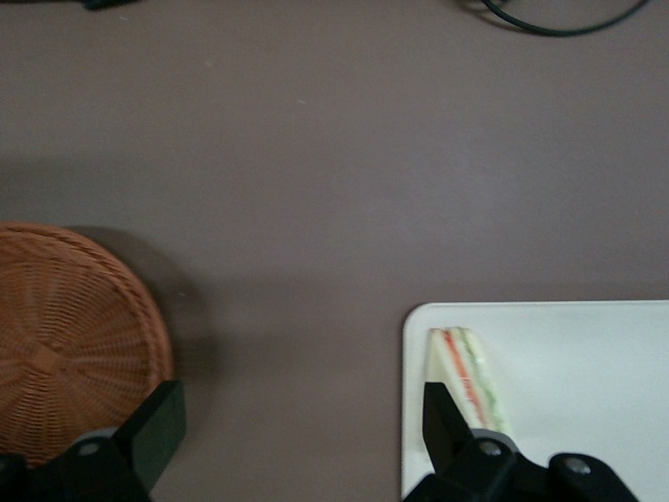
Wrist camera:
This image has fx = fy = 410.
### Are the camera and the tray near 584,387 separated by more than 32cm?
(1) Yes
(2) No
(1) Yes

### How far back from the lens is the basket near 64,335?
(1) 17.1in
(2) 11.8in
(1) 17.1in

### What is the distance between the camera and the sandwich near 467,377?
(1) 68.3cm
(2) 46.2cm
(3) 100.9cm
(2) 46.2cm

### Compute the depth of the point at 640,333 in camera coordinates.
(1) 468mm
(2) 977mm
(1) 468mm

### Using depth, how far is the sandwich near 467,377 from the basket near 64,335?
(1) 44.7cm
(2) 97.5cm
(1) 44.7cm

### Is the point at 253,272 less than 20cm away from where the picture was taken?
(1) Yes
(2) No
(2) No

